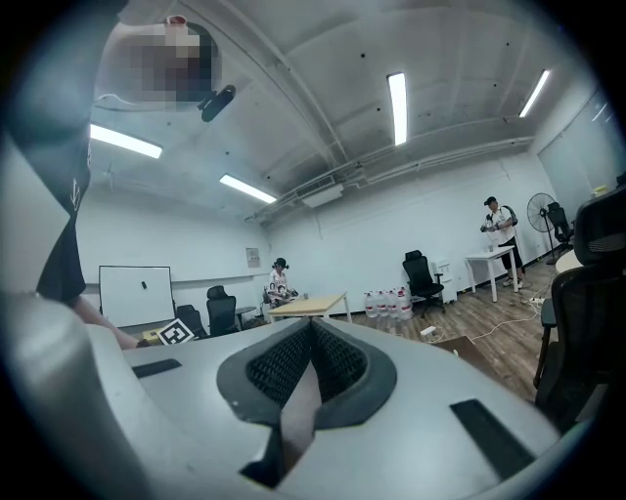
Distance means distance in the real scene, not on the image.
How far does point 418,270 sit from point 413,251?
0.394 metres

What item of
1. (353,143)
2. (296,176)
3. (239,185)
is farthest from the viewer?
(296,176)

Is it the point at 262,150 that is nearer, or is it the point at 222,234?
the point at 262,150

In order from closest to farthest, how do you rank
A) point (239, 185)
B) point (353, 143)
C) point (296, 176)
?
point (239, 185) → point (353, 143) → point (296, 176)

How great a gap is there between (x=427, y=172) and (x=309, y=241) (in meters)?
3.472

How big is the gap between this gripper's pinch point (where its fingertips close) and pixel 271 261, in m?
4.818

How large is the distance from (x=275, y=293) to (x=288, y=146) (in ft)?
9.305

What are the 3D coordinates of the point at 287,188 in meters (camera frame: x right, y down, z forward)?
(-0.666, -1.583, 3.797)

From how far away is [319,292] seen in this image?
12.487ft

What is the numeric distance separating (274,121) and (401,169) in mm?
2576

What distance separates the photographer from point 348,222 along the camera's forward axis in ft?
11.778

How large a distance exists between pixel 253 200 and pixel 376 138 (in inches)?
135.19

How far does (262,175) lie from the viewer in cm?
306.4

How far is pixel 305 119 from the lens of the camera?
1.841 m

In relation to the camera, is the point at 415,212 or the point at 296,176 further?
the point at 296,176

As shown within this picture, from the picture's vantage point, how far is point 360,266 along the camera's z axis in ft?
11.029

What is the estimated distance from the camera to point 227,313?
1.981m

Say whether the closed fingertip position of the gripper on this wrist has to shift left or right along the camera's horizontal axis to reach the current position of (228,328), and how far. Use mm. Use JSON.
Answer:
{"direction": "left", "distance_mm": 1062}

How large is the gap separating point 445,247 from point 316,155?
3.376m

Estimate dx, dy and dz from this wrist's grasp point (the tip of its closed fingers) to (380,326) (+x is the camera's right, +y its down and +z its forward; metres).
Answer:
(1.245, 1.367, 2.216)

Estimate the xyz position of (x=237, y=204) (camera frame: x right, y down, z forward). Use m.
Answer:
(-2.007, -1.160, 3.654)

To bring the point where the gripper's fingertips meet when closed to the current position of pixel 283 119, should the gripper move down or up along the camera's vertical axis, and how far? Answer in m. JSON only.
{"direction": "up", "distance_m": 2.150}

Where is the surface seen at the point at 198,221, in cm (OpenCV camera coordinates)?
(-263.7, -61.3, 291.1)

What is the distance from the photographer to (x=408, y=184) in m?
2.921

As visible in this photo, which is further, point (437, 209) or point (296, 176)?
point (296, 176)

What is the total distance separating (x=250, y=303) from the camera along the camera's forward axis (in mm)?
3729

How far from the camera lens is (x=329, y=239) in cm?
381.2
